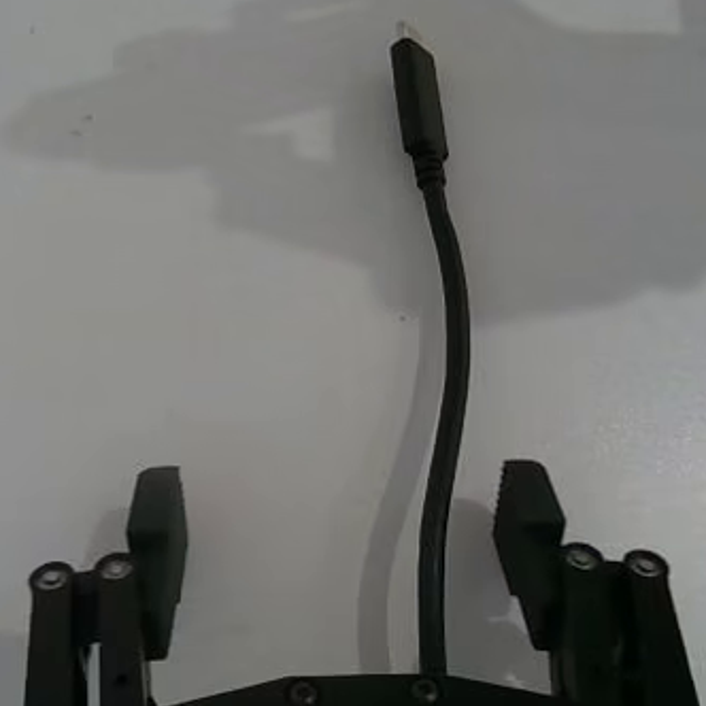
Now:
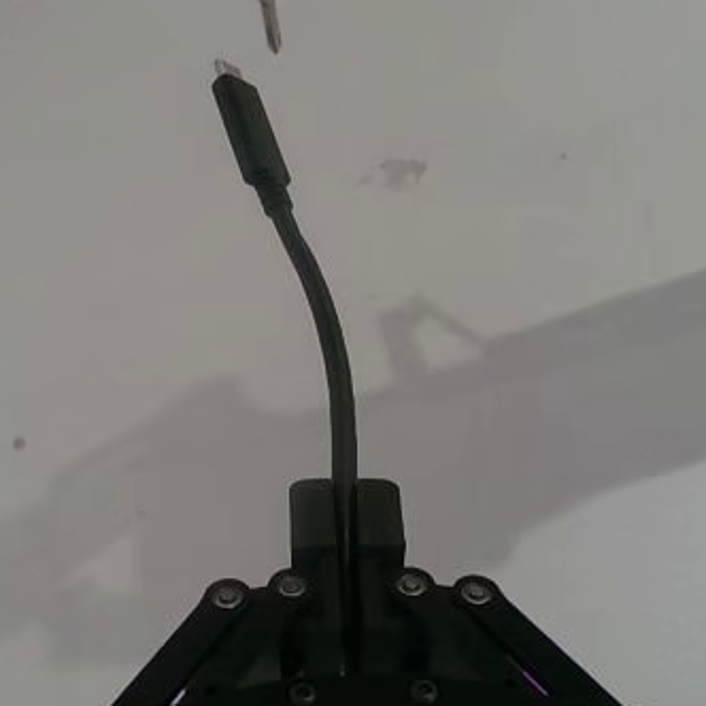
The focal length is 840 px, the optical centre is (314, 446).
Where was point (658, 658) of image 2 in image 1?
out of view
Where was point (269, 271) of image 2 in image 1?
out of view
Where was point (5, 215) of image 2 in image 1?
out of view
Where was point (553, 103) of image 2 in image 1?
out of view
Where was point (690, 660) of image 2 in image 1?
out of view
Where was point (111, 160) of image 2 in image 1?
out of view
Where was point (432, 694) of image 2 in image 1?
on the gripper
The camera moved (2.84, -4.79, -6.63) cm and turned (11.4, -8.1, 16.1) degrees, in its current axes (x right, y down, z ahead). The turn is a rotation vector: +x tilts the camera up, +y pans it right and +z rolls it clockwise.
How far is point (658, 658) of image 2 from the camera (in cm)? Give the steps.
Same point in image 1: out of view, so can't triangulate
Depth ≈ 24.0 cm
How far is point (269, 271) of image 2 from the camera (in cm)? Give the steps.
Same point in image 1: out of view, so can't triangulate
Depth ≈ 35.2 cm
